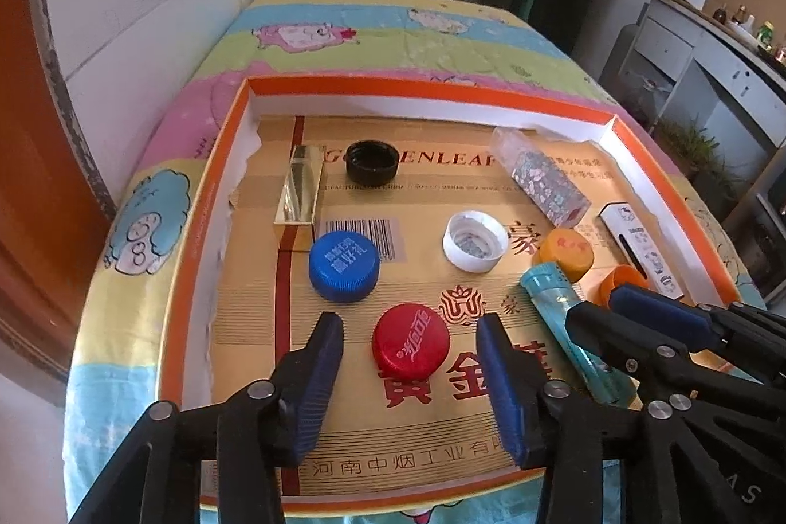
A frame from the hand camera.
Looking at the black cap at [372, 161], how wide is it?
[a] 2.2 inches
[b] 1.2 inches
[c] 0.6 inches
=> b
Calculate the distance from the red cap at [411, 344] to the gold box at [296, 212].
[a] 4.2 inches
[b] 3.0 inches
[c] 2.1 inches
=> b
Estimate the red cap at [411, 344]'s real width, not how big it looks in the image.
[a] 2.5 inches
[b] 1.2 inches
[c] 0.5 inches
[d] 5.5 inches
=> b
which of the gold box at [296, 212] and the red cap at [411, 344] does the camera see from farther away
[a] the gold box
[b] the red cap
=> a
